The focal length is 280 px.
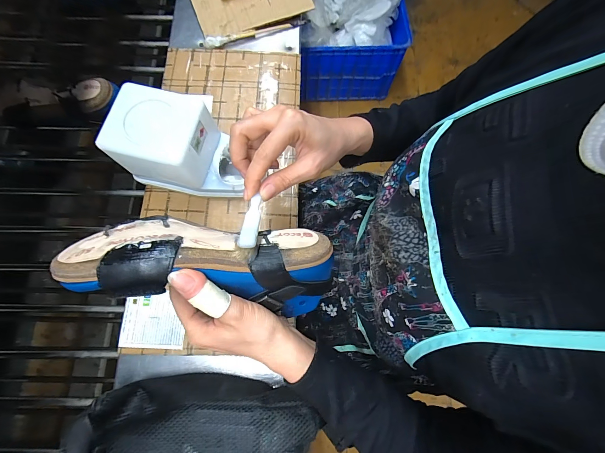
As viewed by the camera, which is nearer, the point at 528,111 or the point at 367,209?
the point at 528,111

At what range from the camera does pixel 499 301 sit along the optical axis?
16.2 centimetres

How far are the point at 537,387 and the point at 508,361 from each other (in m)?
0.016

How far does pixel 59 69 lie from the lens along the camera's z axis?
56.3cm

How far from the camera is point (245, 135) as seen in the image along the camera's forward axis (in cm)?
24.2

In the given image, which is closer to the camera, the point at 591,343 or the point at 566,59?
the point at 591,343

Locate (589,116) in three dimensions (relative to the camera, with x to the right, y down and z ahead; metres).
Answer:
(0.151, -0.058, 0.146)

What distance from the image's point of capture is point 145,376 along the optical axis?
37.2 centimetres

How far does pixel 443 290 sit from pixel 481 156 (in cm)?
9.4

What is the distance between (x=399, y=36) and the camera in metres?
1.242

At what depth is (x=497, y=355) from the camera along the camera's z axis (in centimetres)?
16.3

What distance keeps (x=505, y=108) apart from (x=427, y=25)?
5.759 ft

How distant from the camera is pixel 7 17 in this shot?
0.590m

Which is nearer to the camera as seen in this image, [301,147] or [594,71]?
[594,71]

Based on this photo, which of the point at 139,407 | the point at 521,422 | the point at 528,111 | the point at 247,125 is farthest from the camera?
the point at 139,407

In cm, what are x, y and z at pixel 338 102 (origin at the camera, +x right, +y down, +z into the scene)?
(18.2, -63.2, 142.1)

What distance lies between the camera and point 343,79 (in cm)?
127.8

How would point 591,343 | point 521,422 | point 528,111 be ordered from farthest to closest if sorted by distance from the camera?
point 528,111, point 521,422, point 591,343

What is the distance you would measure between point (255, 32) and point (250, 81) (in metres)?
0.112

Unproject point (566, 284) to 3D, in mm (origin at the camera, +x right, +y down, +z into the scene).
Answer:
(129, 28, 136)

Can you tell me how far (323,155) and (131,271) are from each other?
0.593 ft

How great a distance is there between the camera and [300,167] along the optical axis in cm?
25.6

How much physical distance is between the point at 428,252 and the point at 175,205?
1.179 ft
